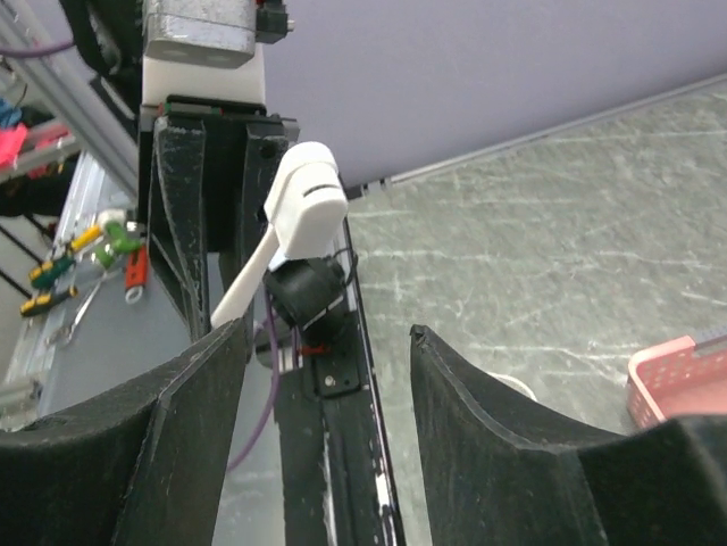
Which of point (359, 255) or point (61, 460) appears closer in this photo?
point (61, 460)

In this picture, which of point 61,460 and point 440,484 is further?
point 440,484

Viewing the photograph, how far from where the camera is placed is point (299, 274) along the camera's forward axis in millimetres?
546

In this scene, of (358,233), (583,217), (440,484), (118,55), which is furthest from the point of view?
(358,233)

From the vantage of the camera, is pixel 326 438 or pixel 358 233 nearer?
pixel 326 438

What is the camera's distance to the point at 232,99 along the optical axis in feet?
0.803

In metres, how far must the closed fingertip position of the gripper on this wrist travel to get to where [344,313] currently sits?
0.503

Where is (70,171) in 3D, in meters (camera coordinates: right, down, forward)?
(-0.777, -0.270, 1.268)

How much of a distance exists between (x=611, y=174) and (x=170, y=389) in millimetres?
737

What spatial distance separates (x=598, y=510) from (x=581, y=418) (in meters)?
0.535

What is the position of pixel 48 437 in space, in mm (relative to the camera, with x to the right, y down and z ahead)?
(-41, 21, 62)

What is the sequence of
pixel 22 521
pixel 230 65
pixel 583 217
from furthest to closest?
pixel 583 217
pixel 230 65
pixel 22 521

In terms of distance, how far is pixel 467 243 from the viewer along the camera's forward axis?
69.4cm

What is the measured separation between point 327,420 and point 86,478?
55.0 centimetres

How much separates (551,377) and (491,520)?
20.89 inches

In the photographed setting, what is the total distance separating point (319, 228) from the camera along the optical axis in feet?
0.450

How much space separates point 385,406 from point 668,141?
0.546 m

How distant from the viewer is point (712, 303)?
0.557 meters

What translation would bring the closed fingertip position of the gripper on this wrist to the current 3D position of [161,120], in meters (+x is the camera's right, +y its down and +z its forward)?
(-0.080, -0.088, 0.071)

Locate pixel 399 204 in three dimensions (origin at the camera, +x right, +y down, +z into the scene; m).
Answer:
(0.055, -0.107, 0.773)

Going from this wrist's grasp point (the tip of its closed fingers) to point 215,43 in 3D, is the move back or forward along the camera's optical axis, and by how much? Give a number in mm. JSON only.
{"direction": "forward", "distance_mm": 43}

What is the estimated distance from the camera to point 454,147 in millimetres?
835

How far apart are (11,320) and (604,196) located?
2398mm

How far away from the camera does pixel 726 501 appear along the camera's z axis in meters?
0.031

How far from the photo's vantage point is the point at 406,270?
27.32 inches

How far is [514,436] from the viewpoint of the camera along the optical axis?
0.067m

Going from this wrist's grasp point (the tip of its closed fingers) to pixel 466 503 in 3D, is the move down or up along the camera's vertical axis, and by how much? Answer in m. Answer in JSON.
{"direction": "down", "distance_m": 0.018}
